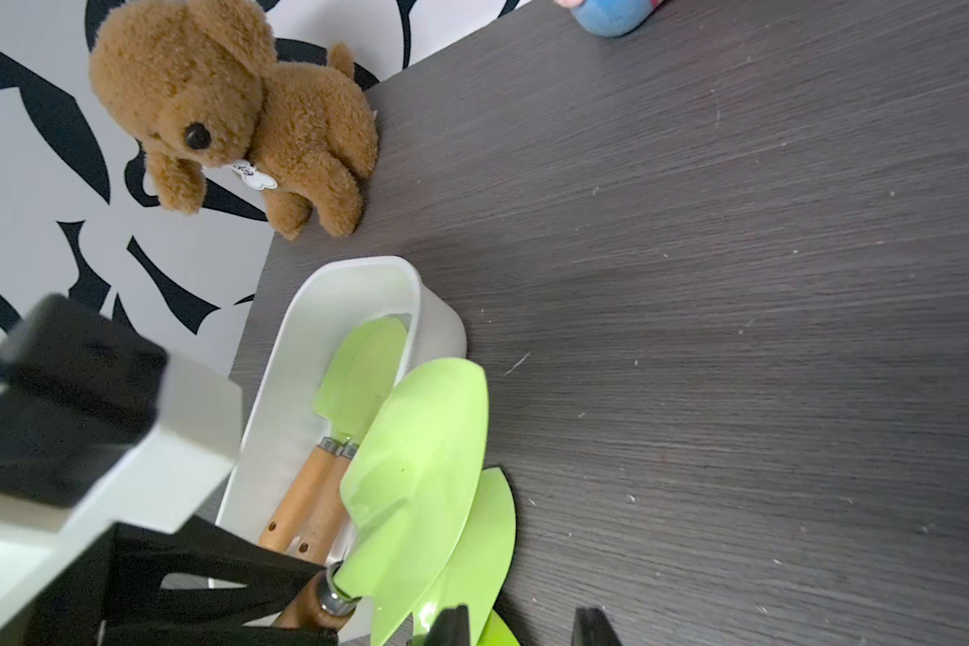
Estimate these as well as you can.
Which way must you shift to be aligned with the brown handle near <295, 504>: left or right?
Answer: left
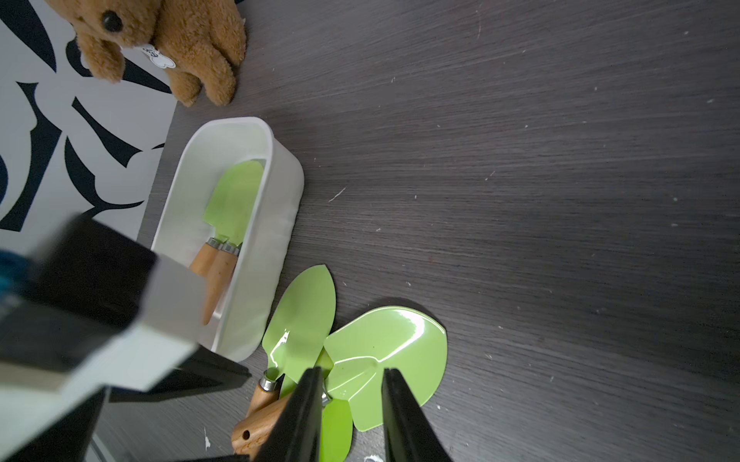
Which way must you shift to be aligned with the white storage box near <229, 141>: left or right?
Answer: left
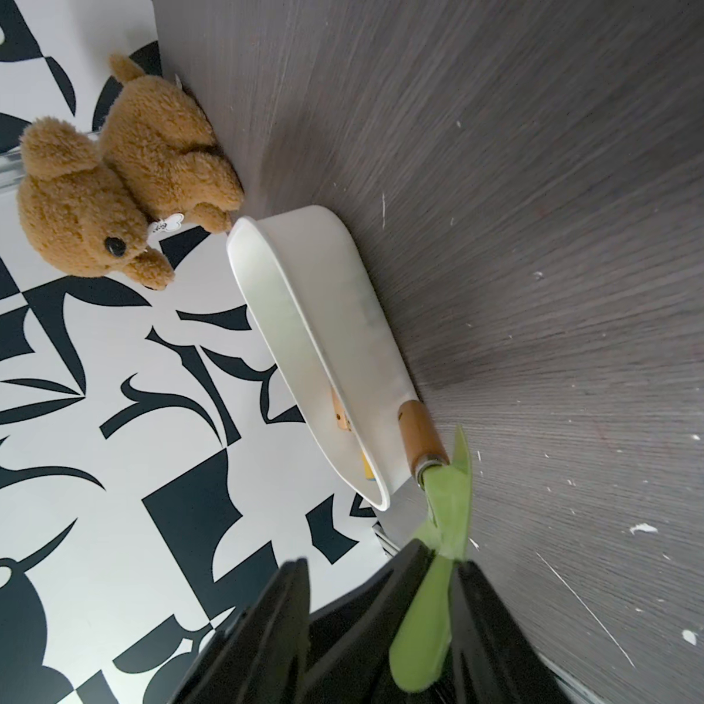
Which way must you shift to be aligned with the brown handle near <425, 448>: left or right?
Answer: right
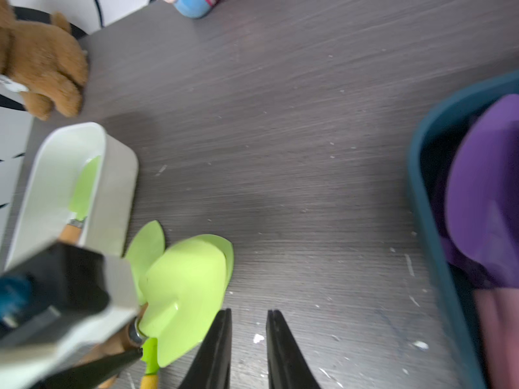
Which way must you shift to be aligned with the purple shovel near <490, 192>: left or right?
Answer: right
